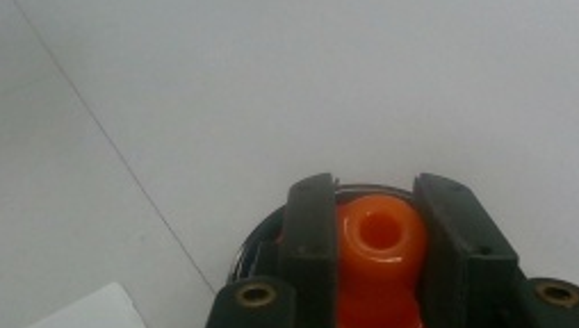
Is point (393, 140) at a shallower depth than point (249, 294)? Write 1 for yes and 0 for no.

0

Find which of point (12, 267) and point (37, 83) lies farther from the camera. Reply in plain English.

Point (37, 83) sits farther back.

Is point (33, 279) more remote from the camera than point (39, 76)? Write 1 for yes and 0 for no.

0

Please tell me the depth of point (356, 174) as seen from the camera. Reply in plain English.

The depth is 159 mm.

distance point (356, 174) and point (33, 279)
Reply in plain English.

Looks like 98 mm.

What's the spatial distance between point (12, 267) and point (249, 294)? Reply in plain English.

Best guess: 102 mm.

